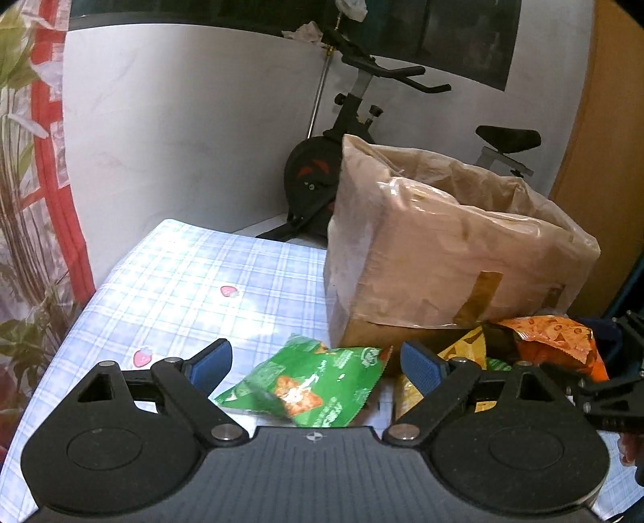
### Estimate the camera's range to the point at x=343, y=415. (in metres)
0.23 m.

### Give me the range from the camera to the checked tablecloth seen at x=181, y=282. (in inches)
17 in.

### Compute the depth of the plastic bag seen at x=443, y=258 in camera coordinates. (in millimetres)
238 mm.

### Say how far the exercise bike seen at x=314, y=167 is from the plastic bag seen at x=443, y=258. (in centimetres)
117 cm.

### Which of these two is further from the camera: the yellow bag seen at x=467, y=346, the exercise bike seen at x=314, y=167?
The exercise bike.

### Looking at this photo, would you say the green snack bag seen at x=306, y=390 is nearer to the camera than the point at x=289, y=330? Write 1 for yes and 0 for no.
1

